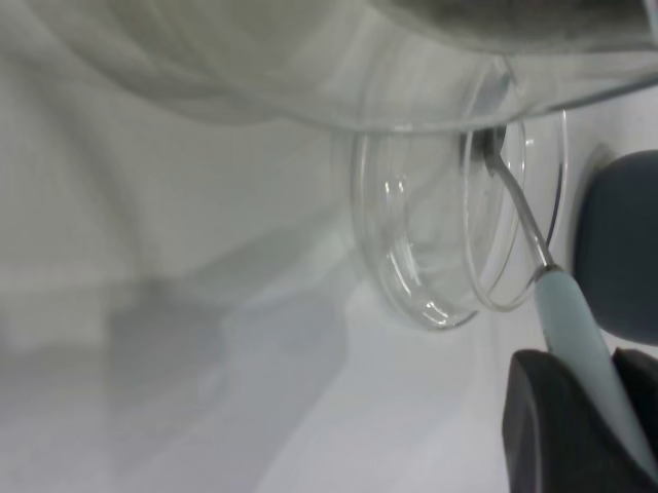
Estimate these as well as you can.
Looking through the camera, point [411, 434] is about 0.214 metres away.
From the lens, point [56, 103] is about 0.105 metres away.
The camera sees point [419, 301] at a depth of 0.205 metres.
